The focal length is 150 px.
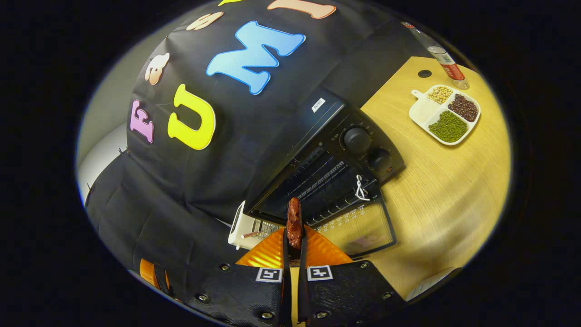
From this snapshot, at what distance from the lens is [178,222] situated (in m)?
0.84

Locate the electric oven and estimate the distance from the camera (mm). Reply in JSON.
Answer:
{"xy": [345, 154], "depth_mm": 194}

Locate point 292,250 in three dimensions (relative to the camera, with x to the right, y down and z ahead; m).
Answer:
(0.001, 0.075, 0.098)

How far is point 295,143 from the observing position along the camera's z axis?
225mm

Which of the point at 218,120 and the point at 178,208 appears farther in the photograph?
the point at 178,208

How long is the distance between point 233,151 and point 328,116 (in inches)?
22.34

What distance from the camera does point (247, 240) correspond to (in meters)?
0.46

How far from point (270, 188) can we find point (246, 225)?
33.9 centimetres

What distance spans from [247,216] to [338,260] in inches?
20.10

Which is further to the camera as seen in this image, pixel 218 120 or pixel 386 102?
pixel 218 120

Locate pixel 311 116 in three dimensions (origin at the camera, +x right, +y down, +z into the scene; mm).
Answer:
(30, -92, 221)

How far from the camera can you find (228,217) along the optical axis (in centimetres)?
88.2

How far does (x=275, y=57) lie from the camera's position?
14.44 inches

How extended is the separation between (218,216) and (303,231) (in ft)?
3.22

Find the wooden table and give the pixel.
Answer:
[445,181]

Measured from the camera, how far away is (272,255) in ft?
0.28

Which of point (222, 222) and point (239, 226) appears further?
point (222, 222)

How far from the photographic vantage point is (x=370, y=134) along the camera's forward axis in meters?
0.17

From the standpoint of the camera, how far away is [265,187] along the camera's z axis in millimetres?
260
